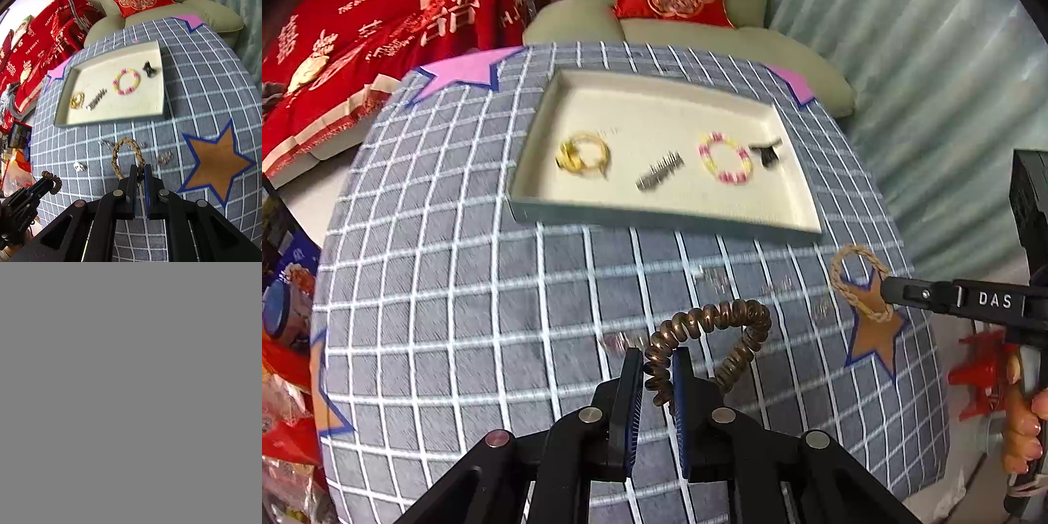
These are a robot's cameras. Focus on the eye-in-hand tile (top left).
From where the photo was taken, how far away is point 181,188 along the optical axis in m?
0.18

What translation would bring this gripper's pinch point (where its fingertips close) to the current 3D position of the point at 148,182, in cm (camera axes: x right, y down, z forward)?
(0.2, -0.6, -4.3)

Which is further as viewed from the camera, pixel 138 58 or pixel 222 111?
pixel 138 58

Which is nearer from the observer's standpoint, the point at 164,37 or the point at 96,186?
the point at 96,186

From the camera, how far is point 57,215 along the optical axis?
10.73 inches

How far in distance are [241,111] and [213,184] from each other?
15.1 cm

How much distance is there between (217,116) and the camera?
187 mm

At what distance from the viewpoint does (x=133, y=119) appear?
22.5 centimetres

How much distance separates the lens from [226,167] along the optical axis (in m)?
0.16

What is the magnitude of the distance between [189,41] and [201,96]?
0.607ft

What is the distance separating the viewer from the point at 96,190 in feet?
0.79

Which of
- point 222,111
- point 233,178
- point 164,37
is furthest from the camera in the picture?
point 164,37

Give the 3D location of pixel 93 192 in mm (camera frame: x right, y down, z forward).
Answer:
(-85, 134, 242)

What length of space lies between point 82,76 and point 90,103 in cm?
13.9

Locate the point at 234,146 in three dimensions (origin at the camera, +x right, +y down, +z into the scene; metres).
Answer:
(0.183, 0.026, 0.162)

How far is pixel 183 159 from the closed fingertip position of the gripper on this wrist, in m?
0.10

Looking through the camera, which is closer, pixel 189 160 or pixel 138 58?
pixel 189 160

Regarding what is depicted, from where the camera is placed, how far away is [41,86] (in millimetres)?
976

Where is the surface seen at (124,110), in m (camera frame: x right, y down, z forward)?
(-0.014, -0.042, 0.257)

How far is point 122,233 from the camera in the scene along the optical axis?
195 mm

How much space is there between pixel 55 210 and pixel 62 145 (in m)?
0.22

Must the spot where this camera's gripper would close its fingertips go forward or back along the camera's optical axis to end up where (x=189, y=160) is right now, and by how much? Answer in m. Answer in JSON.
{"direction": "forward", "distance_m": 0.063}

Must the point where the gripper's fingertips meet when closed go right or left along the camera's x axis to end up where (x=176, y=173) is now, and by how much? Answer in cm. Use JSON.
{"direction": "right", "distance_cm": 6.7}

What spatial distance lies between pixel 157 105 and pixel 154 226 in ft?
0.77

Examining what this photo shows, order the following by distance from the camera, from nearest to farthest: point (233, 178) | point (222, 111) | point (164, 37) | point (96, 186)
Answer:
point (233, 178) → point (222, 111) → point (96, 186) → point (164, 37)

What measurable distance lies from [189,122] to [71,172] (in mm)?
291

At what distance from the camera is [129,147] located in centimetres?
23.6
